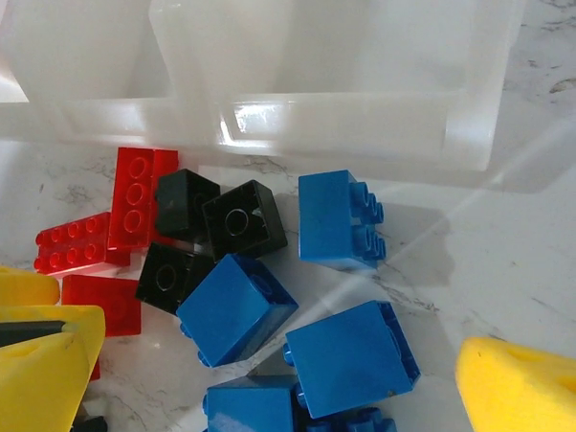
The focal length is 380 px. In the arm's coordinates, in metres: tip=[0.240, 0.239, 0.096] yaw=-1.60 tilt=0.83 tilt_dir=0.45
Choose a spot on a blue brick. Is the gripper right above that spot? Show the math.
Blue brick: pixel (351, 357)
Spot straight below the gripper: (336, 344)
Offset right in the image ≈ 0.006 m
Offset up in the image ≈ -0.005 m
Image right, in the arm's axes = (cos(yaw), sin(yaw)) = (cos(-1.60), sin(-1.60)) = (-0.029, -1.000)
Image up, in the arm's axes = (-sin(yaw), cos(yaw)) = (1.000, -0.029)
Move = offset right · image right + offset up · image up = 0.006 · (-0.029, -1.000) + (-0.005) · (1.000, -0.029) = (-0.005, -0.006) m
New position = tip + move = (0.240, 0.239) + (-0.005, -0.006) = (0.235, 0.233) m
Length of the move = √((-0.005)² + (-0.006)²) = 0.008 m
Lined up (within 0.02 m)? 0.008 < 0.02, so yes
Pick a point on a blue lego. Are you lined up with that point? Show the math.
Blue lego: pixel (238, 305)
Spot straight below the gripper: (336, 344)
Offset right in the image ≈ -0.041 m
Offset up in the image ≈ 0.015 m
Image right, in the arm's axes = (cos(yaw), sin(yaw)) = (cos(-1.60), sin(-1.60)) = (-0.029, -1.000)
Image up, in the arm's axes = (-sin(yaw), cos(yaw)) = (1.000, -0.029)
Move = offset right · image right + offset up · image up = -0.041 · (-0.029, -1.000) + 0.015 · (1.000, -0.029) = (0.016, 0.041) m
New position = tip + move = (0.240, 0.239) + (0.016, 0.041) = (0.256, 0.280) m
Length of the move = √(0.016² + 0.041²) = 0.044 m
Lined up (within 0.02 m)? 0.044 ≥ 0.02, so no
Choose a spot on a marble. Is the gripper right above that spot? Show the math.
Marble: pixel (481, 263)
Spot straight below the gripper: (336, 344)
Offset right in the image ≈ 0.052 m
Offset up in the image ≈ 0.031 m
Image right, in the arm's axes = (cos(yaw), sin(yaw)) = (cos(-1.60), sin(-1.60)) = (-0.029, -1.000)
Image up, in the arm's axes = (-sin(yaw), cos(yaw)) = (1.000, -0.029)
Move = offset right · image right + offset up · image up = 0.052 · (-0.029, -1.000) + 0.031 · (1.000, -0.029) = (0.029, -0.053) m
New position = tip + move = (0.240, 0.239) + (0.029, -0.053) = (0.269, 0.186) m
Length of the move = √(0.029² + (-0.053)²) = 0.060 m
Lined up (within 0.02 m)? 0.060 ≥ 0.02, so no
